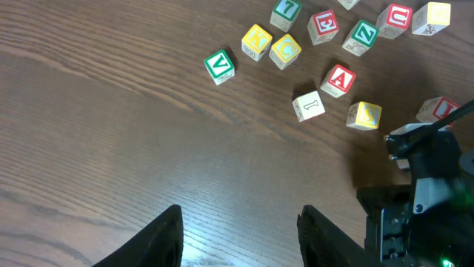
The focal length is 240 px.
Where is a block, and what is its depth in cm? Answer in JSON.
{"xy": [340, 79], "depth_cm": 31.1}
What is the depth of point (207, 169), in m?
0.33
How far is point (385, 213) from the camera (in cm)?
20.8
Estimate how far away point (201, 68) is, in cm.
34.4
